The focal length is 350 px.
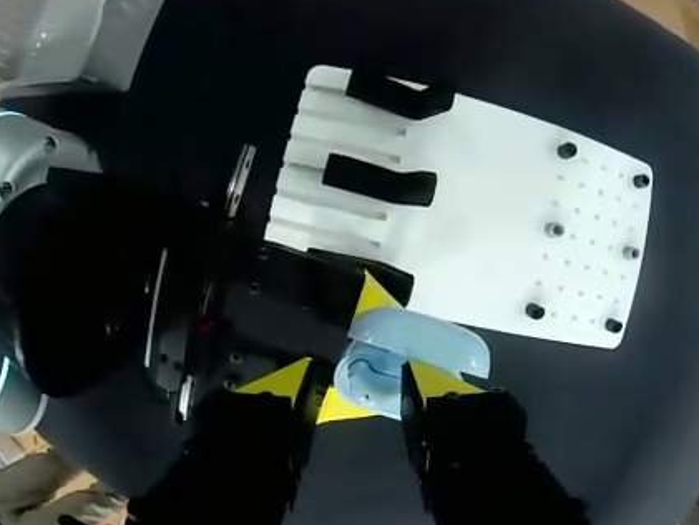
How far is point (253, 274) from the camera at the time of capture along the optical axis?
13.6 centimetres

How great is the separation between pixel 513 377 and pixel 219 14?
39.2 cm

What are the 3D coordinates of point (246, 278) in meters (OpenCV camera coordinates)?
(-0.041, 0.007, 0.136)

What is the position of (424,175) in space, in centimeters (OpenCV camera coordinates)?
(4.3, -5.1, 19.7)

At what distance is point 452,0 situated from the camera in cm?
21.9

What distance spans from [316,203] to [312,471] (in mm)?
224

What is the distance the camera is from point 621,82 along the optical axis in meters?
0.21

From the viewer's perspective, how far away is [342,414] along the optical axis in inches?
5.55

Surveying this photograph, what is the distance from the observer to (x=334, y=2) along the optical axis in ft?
0.75

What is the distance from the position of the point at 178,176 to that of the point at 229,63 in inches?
3.94

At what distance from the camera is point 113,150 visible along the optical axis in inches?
10.07

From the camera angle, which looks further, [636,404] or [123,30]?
[636,404]

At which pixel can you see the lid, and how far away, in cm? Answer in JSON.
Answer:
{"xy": [420, 344], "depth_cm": 10.9}

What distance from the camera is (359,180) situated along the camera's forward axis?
21.1 cm

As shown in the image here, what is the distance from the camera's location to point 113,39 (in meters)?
0.20

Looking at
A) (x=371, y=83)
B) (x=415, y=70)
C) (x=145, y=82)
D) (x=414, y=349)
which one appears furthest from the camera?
(x=145, y=82)

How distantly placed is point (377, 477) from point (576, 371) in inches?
7.47

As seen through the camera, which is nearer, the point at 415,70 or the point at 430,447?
the point at 430,447
